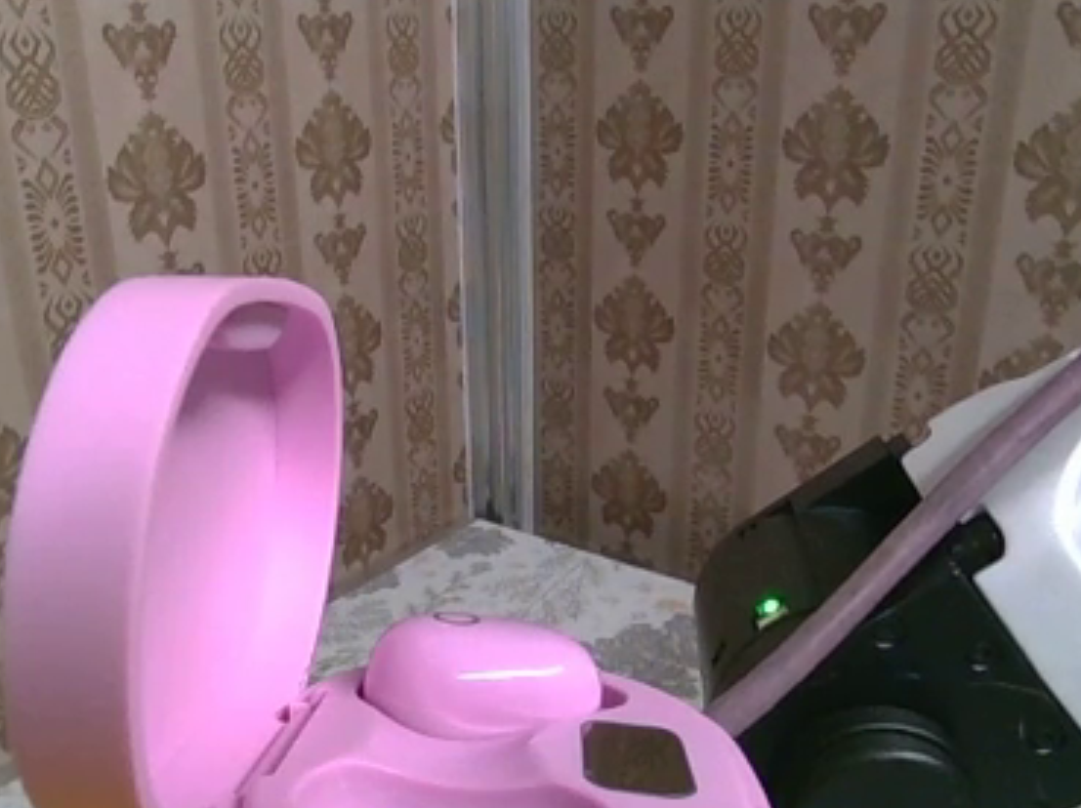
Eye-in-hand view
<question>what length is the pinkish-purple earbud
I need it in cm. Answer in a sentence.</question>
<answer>Measured end to end, the pinkish-purple earbud is approximately 2.0 centimetres.</answer>
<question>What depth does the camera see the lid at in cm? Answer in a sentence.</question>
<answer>Along the camera's viewing axis, the lid is 9.8 centimetres out.</answer>
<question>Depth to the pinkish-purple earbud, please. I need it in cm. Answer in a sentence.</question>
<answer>The pinkish-purple earbud lies at roughly 9.6 centimetres from the camera.</answer>
